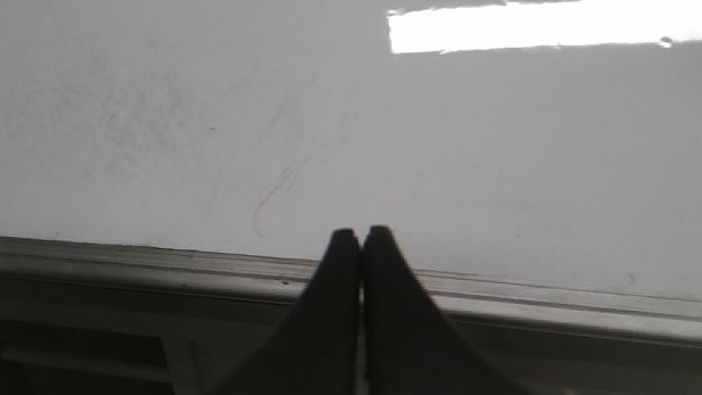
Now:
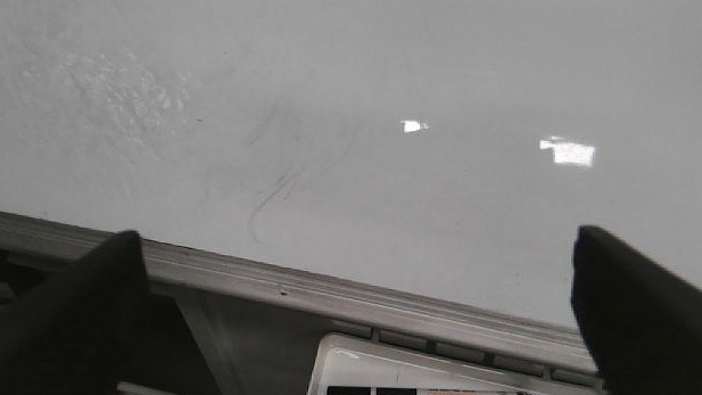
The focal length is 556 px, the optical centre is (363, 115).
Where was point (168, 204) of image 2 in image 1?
[177, 209]
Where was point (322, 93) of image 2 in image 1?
[323, 91]
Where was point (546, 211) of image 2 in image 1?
[536, 168]
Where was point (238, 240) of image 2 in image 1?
[242, 237]
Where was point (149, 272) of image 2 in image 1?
[151, 278]
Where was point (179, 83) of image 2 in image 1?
[197, 100]
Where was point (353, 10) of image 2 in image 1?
[348, 23]
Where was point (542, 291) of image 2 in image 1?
[545, 250]
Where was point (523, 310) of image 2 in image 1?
[530, 272]
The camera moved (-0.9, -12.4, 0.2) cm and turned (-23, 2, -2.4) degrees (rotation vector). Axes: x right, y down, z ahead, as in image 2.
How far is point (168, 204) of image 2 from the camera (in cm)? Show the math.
In image 1: (177, 209)
Lens distortion: small
Corrected for the turn = (177, 209) rotated by (23, -2, 2.4) degrees = (153, -26)
Shift in y = -26 - 204 = -230 px
Pixels from centre = -26 - 115 = -141 px
Depth = (focal length * move down - pixels from centre * move ahead) / shift = (556 * (-12.4) - (-141) * 0.2) / (-230) = (-6894.4 - (-28.2)) / (-230) = -6866.2 / (-230) = 29.9 cm
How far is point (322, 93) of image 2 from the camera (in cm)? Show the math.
In image 1: (323, 91)
Lens distortion: small
Corrected for the turn = (323, 91) rotated by (23, -2, 2.4) degrees = (304, -153)
Shift in y = -153 - 93 = -246 px
Pixels from centre = -153 - 115 = -268 px
Depth = (focal length * move down - pixels from centre * move ahead) / shift = (556 * (-12.4) - (-268) * 0.2) / (-246) = (-6894.4 - (-53.6)) / (-246) = -6840.8 / (-246) = 27.8 cm
